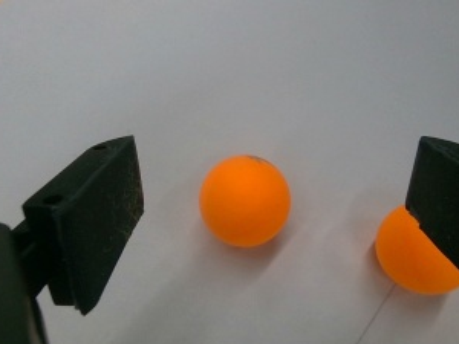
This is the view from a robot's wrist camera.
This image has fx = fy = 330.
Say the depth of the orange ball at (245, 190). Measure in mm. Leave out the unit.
129

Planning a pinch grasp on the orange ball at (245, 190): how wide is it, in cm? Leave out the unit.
3.7

